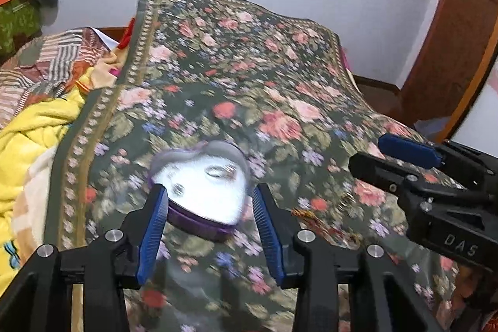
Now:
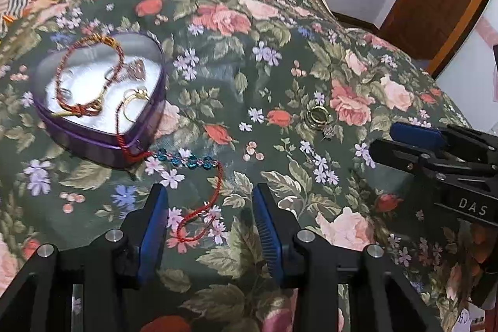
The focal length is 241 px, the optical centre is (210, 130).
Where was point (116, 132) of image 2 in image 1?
[228, 222]
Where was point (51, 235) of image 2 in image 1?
[171, 286]
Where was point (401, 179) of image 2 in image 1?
[406, 245]
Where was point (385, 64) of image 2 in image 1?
hidden
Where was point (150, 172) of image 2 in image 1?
[239, 244]
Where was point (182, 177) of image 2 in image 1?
[259, 248]
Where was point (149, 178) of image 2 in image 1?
[238, 248]
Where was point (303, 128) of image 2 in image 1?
[335, 212]
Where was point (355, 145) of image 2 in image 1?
[370, 220]
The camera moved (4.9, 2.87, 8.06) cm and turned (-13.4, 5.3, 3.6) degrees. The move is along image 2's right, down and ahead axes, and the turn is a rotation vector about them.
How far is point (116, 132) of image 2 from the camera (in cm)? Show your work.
Same point in image 1: (228, 222)
Lens distortion: too large to triangulate
Depth by eye ≈ 11.9 cm
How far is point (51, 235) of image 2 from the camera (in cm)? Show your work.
Same point in image 1: (171, 286)
Lens distortion: too large to triangulate
Depth by eye ≈ 10.4 cm
